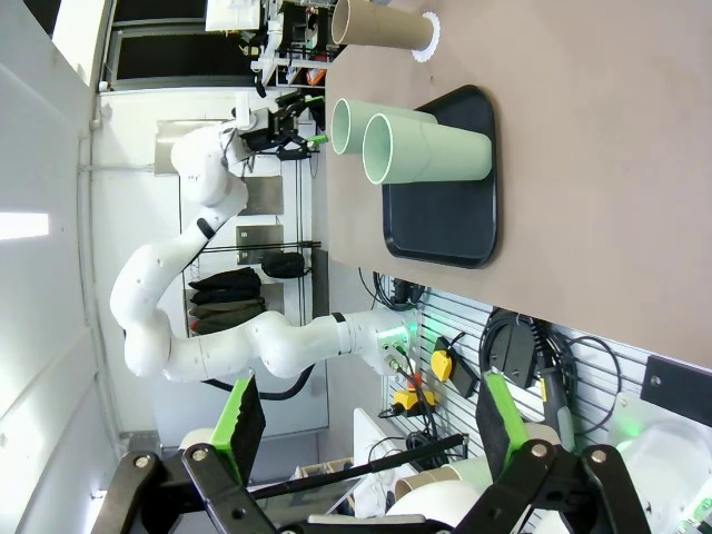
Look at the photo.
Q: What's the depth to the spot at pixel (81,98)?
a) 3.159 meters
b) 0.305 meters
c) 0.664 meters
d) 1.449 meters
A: a) 3.159 meters
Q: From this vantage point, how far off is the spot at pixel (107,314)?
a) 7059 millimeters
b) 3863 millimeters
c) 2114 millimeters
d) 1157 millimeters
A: b) 3863 millimeters
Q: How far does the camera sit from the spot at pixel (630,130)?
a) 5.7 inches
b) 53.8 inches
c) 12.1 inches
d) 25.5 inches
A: c) 12.1 inches
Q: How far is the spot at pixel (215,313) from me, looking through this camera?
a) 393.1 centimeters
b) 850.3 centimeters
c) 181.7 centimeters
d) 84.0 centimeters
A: a) 393.1 centimeters
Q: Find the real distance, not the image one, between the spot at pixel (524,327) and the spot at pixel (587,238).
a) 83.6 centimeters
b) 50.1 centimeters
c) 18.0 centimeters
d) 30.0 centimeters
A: d) 30.0 centimeters
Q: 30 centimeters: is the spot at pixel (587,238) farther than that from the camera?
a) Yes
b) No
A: a) Yes
